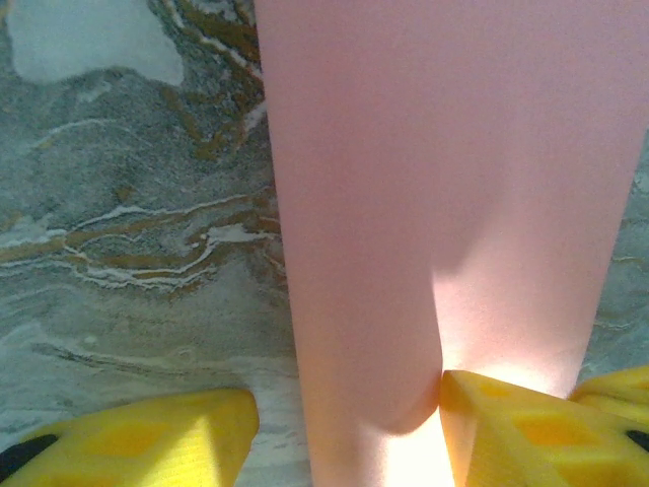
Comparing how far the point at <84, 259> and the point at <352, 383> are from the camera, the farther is the point at <352, 383>.
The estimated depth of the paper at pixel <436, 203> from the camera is 7.8 centimetres.
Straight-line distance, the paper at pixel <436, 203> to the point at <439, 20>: 3.2 centimetres.
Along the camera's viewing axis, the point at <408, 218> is 7.7 centimetres out.
